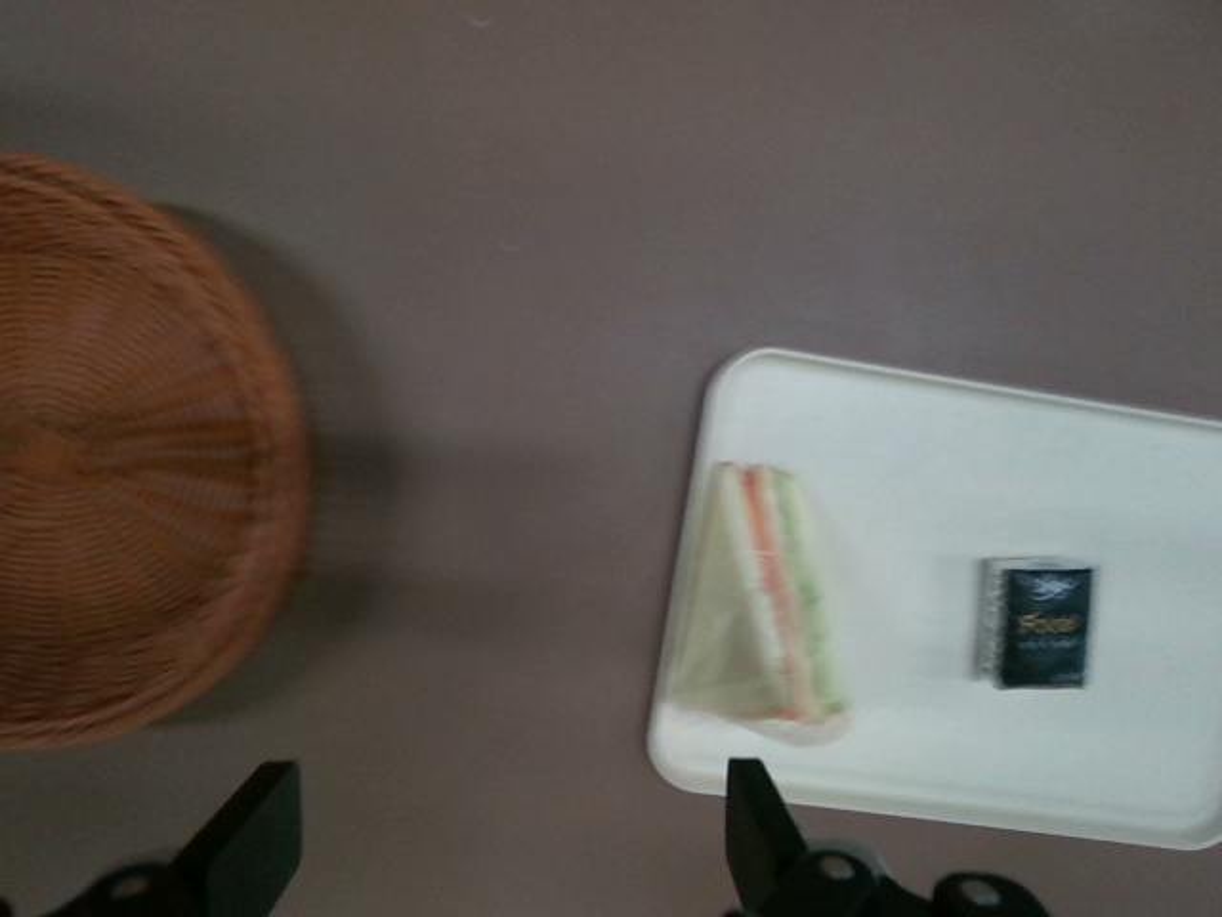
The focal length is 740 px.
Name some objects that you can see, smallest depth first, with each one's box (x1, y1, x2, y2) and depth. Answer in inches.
brown wicker basket: [0, 155, 307, 747]; 16.1 in
small black box: [981, 558, 1092, 688]; 16.9 in
white tray: [649, 350, 1222, 848]; 17.1 in
sandwich: [670, 462, 846, 743]; 17.1 in

